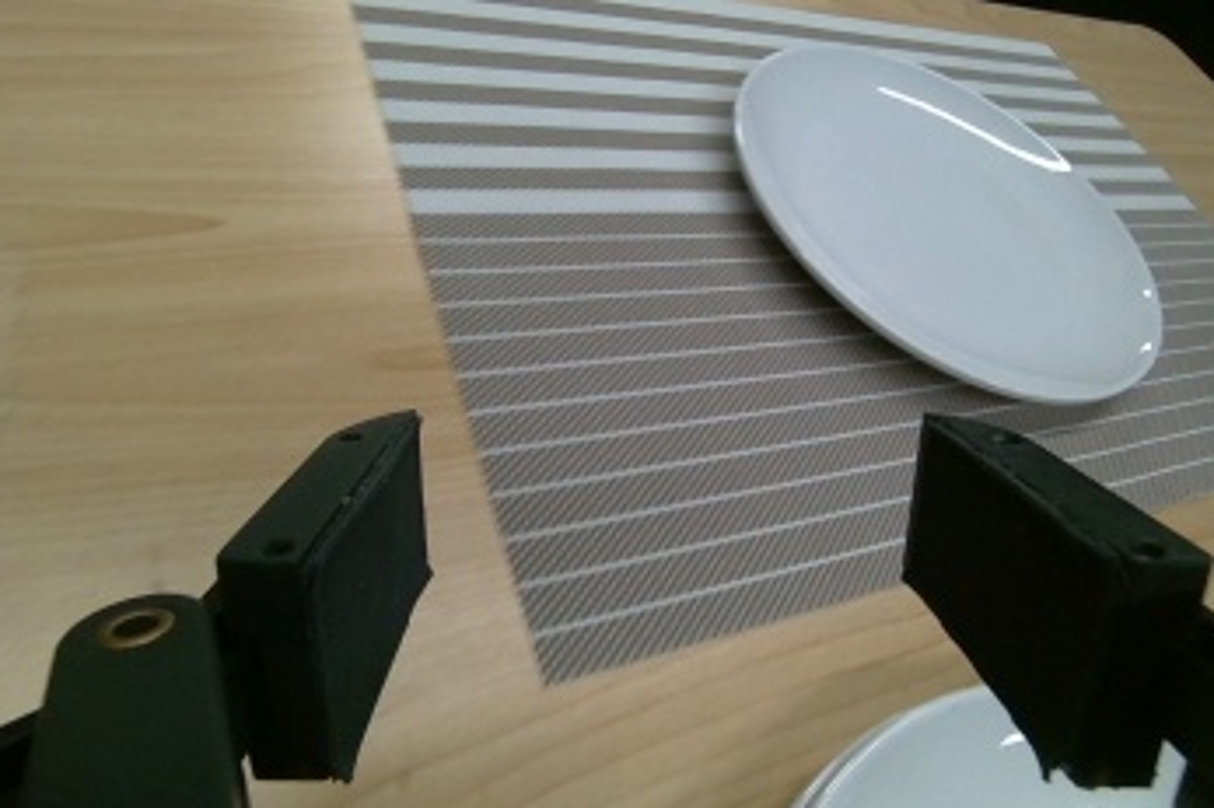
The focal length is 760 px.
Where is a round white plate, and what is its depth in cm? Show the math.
Position in the image: (939, 218)
Edge pixels: (754, 75), (1140, 375)
Span in pixels = √((1140 - 754)² + (375 - 75)²) = 489 px
Physical span ≈ 19.7 cm
Distance from the camera = focal length · physical span / span in pixels = 760 · 19.7 / 489 = 30.6 cm
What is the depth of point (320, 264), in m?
0.223
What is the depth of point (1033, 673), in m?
0.077
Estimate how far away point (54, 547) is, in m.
0.163
